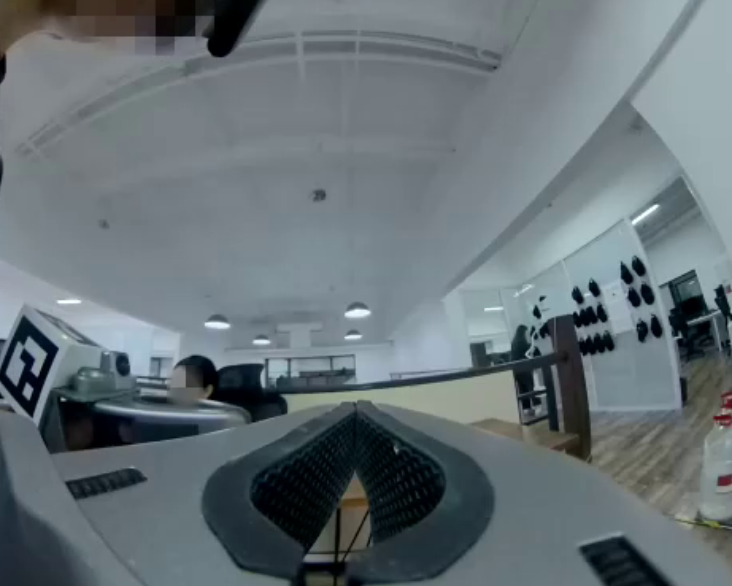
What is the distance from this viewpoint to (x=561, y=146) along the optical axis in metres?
1.203

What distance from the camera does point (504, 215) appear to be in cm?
196.7

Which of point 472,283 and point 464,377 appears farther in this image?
point 472,283

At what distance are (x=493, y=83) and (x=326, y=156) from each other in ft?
6.618

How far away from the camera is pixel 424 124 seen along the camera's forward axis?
2.413m

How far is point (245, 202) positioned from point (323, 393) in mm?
3098

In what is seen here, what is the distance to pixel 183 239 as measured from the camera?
11.476 ft

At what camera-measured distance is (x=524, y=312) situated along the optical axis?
165.06 inches

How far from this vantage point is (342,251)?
448.9cm

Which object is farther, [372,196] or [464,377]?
[372,196]

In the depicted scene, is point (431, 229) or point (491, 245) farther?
point (431, 229)

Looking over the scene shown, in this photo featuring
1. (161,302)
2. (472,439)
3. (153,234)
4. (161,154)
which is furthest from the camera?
(161,302)

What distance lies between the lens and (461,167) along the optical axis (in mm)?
2599

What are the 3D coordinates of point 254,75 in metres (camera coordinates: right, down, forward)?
(-1.047, -2.084, 1.664)

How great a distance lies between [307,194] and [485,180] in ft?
7.572

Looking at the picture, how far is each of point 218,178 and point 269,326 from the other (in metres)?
4.564

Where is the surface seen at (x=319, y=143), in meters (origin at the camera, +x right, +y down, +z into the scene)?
(-0.536, -1.771, 2.518)

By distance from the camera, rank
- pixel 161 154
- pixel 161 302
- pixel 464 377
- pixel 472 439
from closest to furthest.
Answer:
pixel 472 439 < pixel 464 377 < pixel 161 154 < pixel 161 302

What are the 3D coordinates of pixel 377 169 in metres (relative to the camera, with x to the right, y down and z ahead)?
(0.156, -1.644, 2.954)

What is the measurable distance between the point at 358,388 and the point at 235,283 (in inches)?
187.46

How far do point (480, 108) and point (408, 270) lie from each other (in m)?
3.364

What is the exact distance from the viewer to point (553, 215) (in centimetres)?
302.2

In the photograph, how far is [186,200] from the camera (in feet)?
9.405
